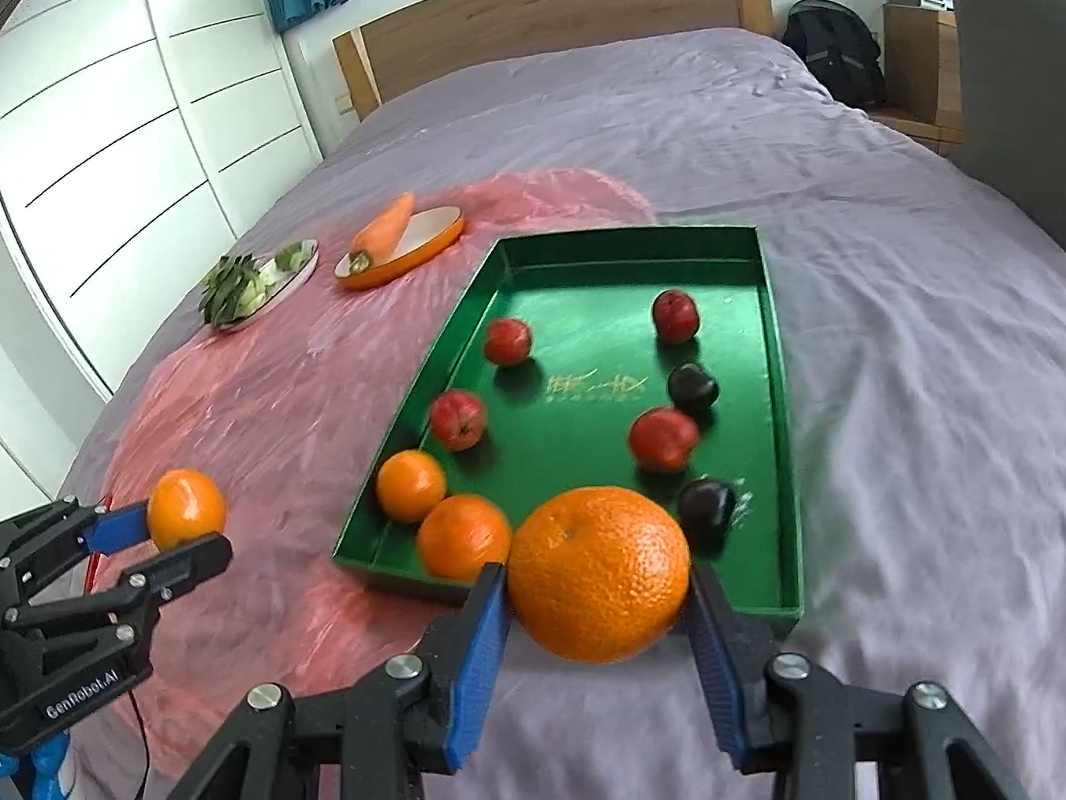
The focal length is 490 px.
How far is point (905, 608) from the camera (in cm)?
17.0
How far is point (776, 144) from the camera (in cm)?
56.6
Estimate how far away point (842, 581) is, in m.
0.187
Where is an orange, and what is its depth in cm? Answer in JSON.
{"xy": [599, 561], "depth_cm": 10.2}
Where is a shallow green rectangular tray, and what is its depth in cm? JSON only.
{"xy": [560, 412], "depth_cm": 28.6}
